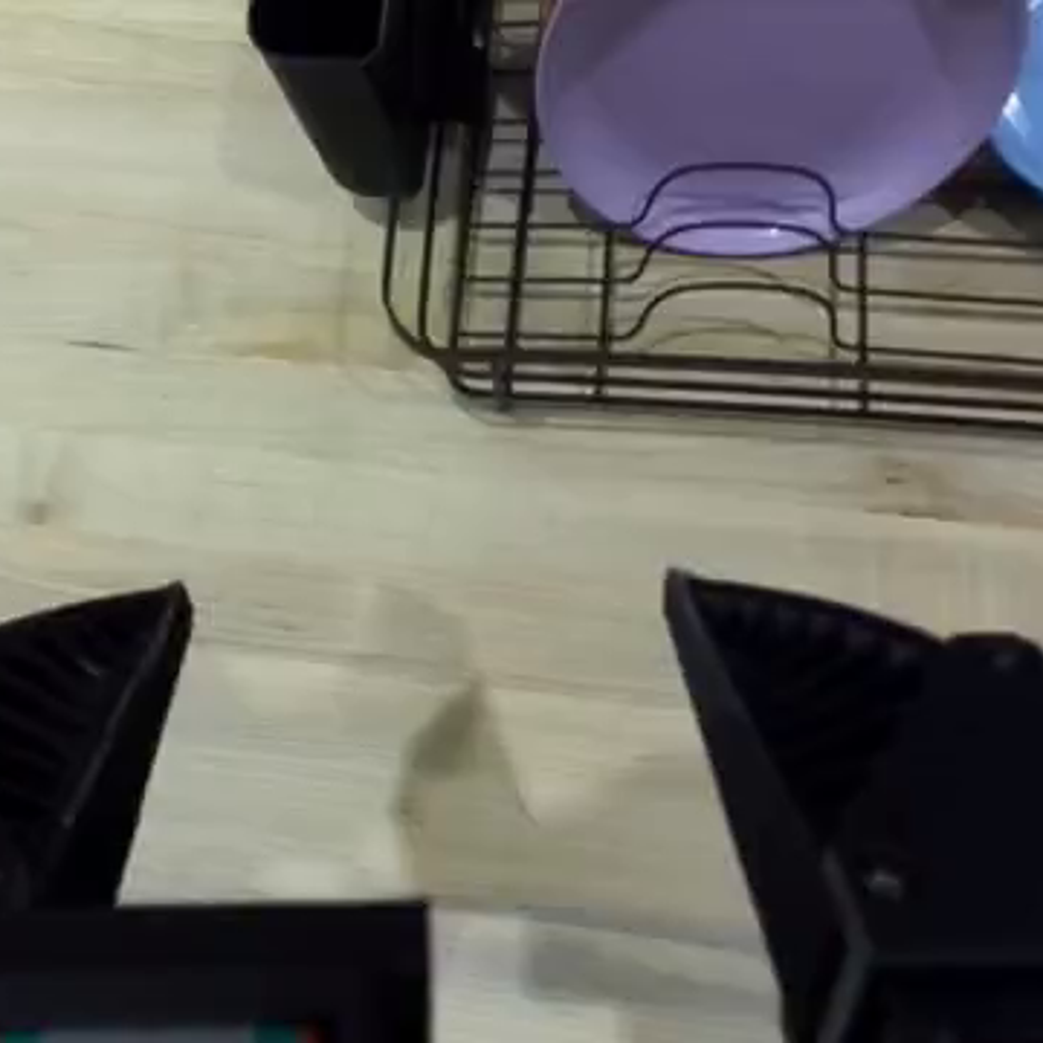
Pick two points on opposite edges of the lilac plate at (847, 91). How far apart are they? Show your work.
Physical size ≈ 17.2 cm
Edges: (543, 127), (989, 127)
Size in the image = 989 − 543 = 446 px
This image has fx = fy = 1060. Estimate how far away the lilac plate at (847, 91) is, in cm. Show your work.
Distance from the camera = focal length × physical size ÷ size in the image = 1060 × 17.2 ÷ 446 = 40.9 cm
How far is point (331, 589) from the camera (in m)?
0.46
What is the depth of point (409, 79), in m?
0.42
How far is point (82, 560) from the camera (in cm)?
47.9
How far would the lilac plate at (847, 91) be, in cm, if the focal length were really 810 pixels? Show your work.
Distance from the camera = focal length × physical size ÷ size in the image = 810 × 17.2 ÷ 446 = 31.2 cm
